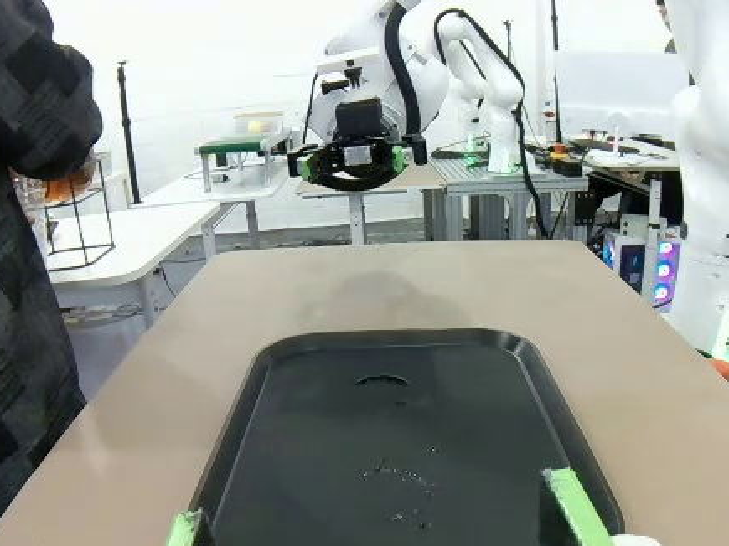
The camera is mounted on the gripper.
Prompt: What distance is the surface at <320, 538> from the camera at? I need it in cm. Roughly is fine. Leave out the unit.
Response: 35

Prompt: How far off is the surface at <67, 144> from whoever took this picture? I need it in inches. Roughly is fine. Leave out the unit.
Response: 20

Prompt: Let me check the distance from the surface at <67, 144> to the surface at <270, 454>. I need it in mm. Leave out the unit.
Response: 334

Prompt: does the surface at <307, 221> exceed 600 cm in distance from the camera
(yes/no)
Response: No.

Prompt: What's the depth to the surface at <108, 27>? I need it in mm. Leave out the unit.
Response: 3324

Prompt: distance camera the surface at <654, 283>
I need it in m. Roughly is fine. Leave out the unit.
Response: 2.50

